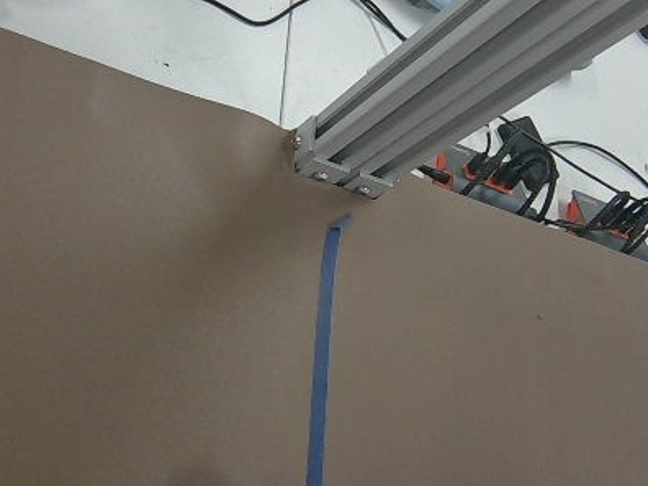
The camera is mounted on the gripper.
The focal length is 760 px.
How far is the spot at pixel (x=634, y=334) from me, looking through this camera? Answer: Maybe 61.4 cm.
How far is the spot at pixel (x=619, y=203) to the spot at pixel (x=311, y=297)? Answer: Estimated: 41.2 cm.
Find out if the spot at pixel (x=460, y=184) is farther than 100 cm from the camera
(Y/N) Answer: N
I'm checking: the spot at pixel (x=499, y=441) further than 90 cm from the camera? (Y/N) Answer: N
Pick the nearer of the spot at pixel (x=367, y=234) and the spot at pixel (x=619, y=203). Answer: The spot at pixel (x=367, y=234) is the nearer one.
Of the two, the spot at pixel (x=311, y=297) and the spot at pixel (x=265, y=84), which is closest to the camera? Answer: The closer one is the spot at pixel (x=311, y=297).
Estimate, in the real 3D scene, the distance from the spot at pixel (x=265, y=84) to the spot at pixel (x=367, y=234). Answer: Just about 19.9 cm.
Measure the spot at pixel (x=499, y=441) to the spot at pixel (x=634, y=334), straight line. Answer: Straight line: 18.3 cm.
